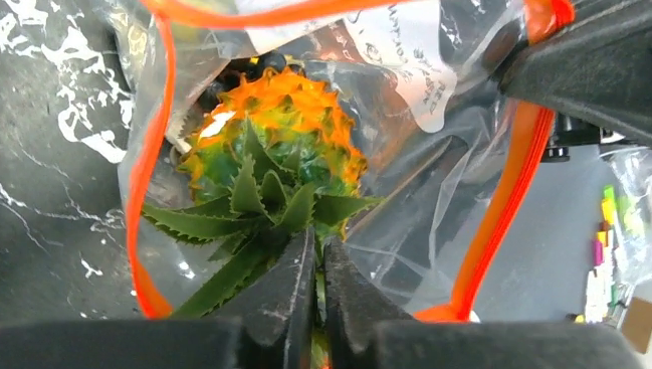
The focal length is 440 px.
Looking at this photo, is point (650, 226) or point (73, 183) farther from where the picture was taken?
point (650, 226)
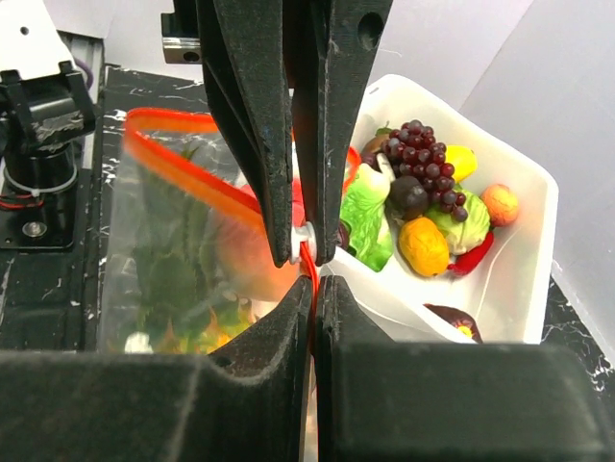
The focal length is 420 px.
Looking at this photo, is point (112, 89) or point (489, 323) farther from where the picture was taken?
point (112, 89)
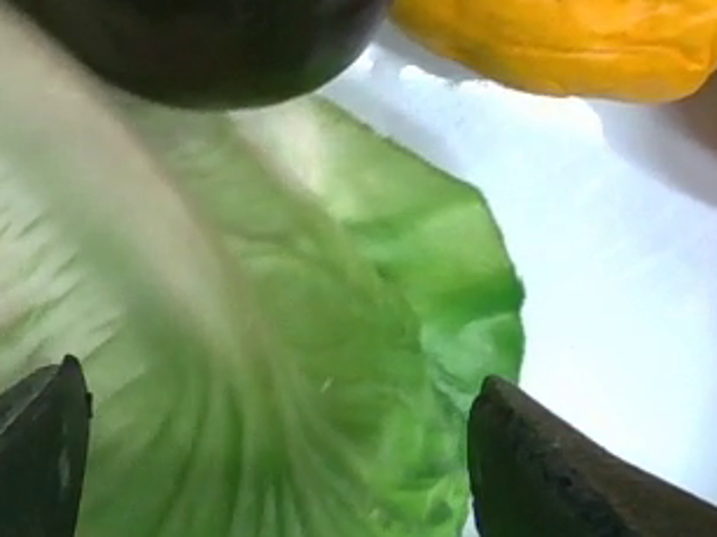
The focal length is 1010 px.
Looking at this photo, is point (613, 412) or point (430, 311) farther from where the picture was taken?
point (613, 412)
